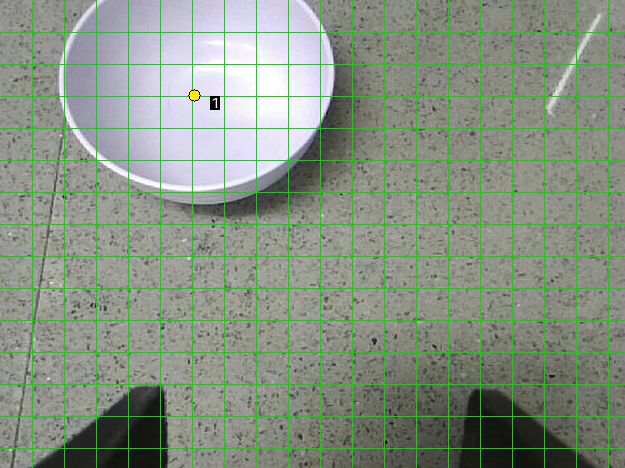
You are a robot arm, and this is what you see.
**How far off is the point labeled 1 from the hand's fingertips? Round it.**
28cm.

